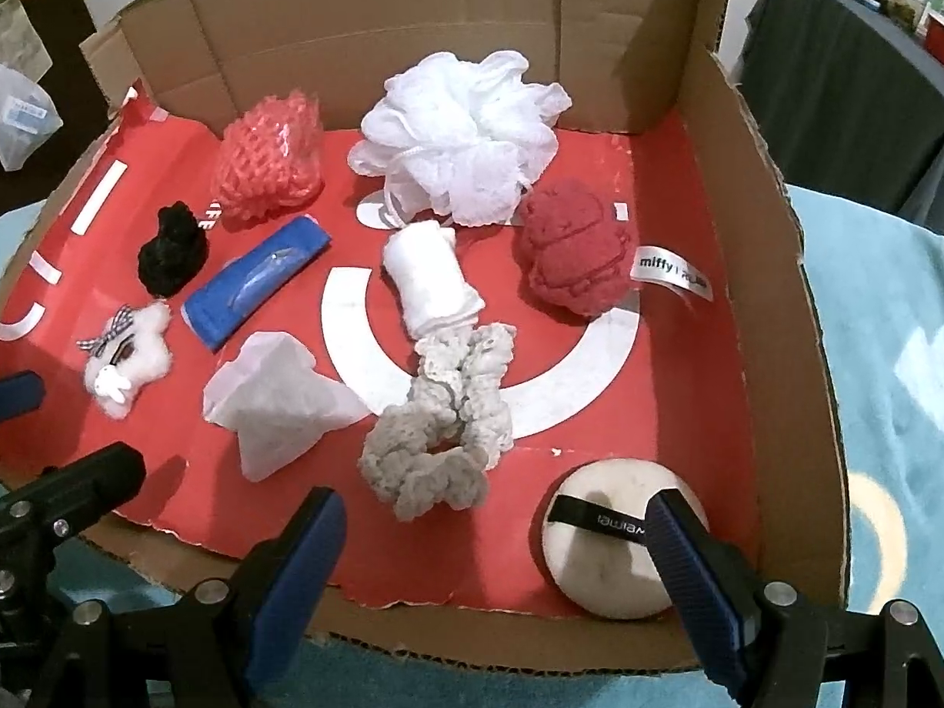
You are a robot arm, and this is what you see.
Which way should the gripper drift, left or right, to bump into the dark cloth near (857, 113)?
=> right
If the dark cloth near (857, 113) must end up exactly halfway across the photo, which way does it travel, right or left?
=> left
